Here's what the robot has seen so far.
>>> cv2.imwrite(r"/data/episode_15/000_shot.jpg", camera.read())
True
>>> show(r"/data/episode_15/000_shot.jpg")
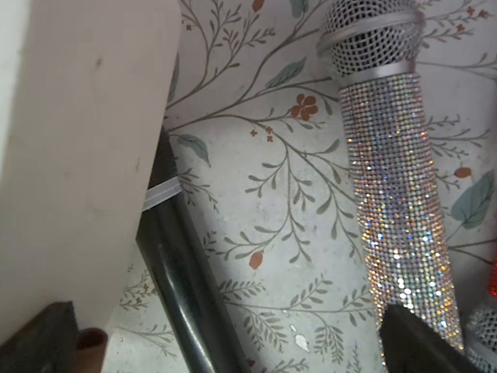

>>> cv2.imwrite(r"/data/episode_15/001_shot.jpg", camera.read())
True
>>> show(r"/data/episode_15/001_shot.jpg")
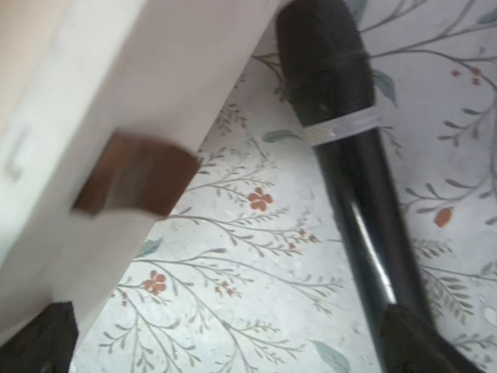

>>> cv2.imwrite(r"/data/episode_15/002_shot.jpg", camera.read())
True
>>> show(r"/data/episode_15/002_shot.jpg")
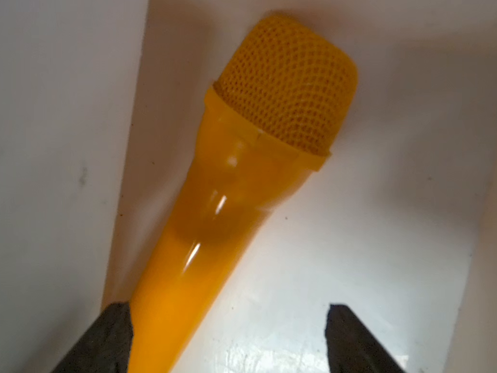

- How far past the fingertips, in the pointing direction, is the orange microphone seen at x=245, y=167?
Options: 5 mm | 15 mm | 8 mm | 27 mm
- 27 mm
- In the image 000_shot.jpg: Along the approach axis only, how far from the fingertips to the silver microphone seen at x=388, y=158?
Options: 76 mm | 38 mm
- 76 mm
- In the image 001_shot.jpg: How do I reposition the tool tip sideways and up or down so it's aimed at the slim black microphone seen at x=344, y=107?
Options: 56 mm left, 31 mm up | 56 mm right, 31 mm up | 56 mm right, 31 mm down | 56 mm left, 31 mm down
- 56 mm right, 31 mm up
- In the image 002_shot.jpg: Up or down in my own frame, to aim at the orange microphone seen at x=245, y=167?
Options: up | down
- up
